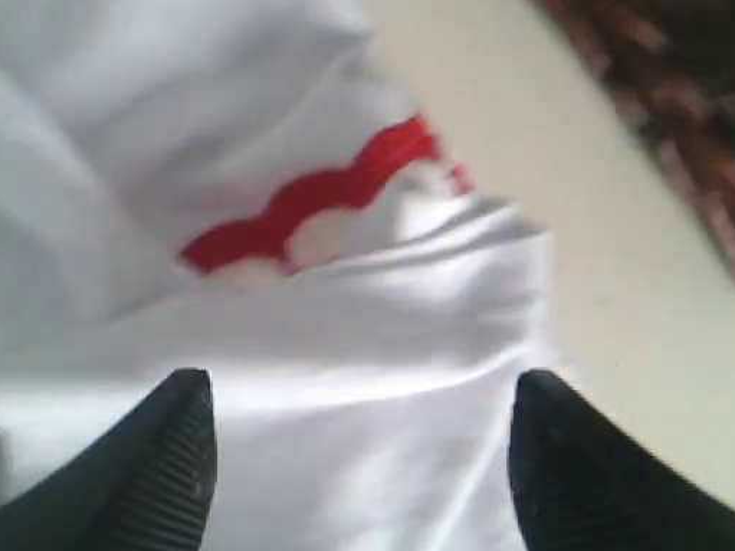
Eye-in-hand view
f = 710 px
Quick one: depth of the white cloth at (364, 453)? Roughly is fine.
roughly 0.22 m
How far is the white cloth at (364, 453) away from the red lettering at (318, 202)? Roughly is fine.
roughly 0.08 m
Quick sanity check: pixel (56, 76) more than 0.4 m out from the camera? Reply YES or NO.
NO
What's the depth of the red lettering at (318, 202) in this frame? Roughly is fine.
roughly 0.21 m
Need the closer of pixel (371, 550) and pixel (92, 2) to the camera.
pixel (92, 2)
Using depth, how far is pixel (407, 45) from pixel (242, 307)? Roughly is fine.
roughly 0.11 m
